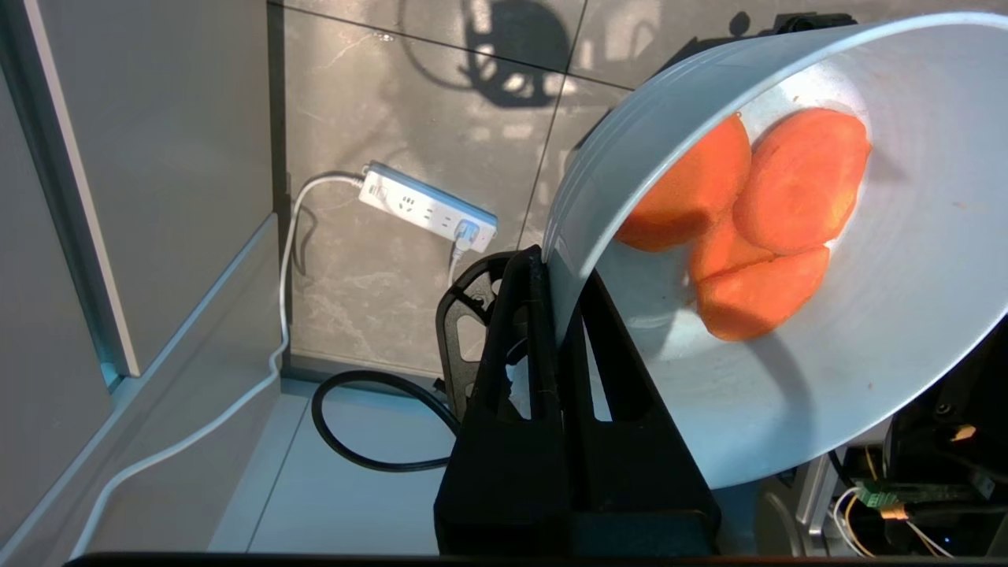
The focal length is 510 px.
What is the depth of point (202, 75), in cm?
44.8
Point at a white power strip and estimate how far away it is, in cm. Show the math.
Location: (428, 207)
Opposite edges: (364, 179), (494, 235)
Apparent size = √((494 − 364)² + (235 − 179)²) = 142 px
Real size ≈ 20.9 cm
Distance = focal length × real size ÷ apparent size = 510 × 20.9 ÷ 142 = 75.1 cm
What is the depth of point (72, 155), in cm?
31.3
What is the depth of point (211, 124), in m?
0.479
